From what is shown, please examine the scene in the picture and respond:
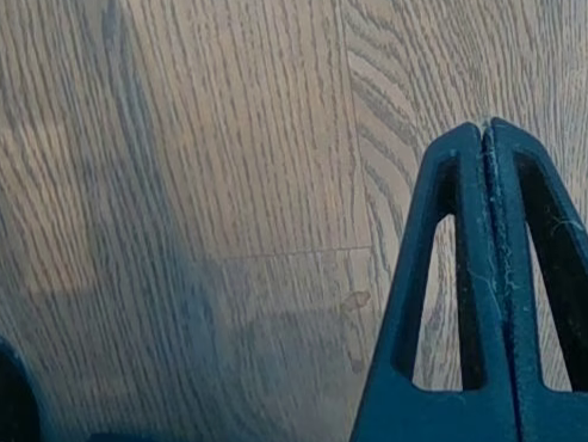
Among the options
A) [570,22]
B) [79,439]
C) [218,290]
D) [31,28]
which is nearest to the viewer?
[570,22]

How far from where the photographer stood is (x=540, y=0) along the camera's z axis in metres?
0.412

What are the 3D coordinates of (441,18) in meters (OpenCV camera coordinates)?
(0.085, -0.116, 0.427)

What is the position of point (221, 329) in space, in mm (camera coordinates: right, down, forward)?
(-47, 74, 548)

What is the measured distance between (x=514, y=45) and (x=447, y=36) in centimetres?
3.9

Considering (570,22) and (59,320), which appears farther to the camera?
(59,320)

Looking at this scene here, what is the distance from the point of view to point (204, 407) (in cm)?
58.0

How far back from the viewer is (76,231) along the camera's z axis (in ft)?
1.741

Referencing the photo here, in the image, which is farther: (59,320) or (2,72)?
(59,320)

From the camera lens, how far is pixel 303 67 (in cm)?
45.5

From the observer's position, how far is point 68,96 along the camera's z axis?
0.488 metres

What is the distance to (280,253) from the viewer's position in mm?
514

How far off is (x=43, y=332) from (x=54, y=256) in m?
0.063

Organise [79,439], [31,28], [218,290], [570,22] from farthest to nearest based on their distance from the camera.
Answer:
[79,439], [218,290], [31,28], [570,22]

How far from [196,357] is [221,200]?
12.5 cm

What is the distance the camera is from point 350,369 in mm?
546

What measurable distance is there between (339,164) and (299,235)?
57mm

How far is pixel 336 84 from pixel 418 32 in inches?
2.26

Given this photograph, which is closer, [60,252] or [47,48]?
[47,48]

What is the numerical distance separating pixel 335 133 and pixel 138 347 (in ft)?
0.703

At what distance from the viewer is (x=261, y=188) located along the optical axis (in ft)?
1.623

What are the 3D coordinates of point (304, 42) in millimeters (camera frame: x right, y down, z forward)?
(7, -104, 448)

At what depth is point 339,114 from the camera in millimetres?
464
